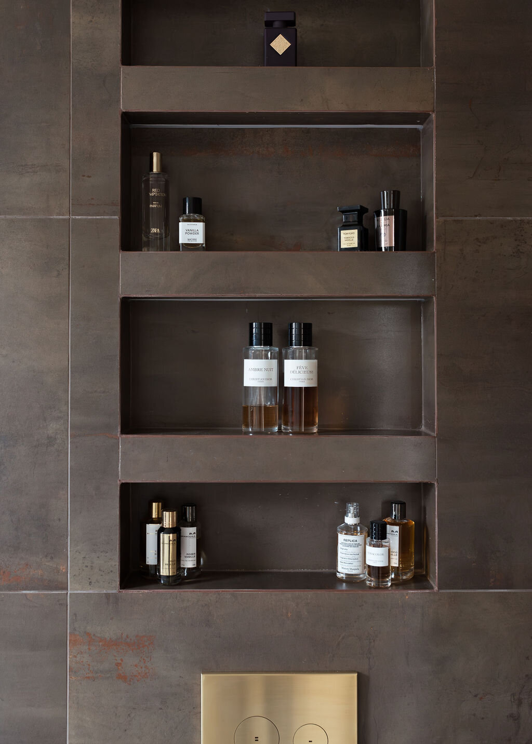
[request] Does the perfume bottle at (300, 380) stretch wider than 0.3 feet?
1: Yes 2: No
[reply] 2: No
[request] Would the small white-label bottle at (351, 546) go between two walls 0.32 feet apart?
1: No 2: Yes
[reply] 2: Yes
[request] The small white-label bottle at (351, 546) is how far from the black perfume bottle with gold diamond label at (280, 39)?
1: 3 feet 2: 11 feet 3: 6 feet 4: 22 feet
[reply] 1: 3 feet
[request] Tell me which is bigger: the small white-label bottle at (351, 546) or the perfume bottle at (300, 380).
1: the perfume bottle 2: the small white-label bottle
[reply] 1: the perfume bottle
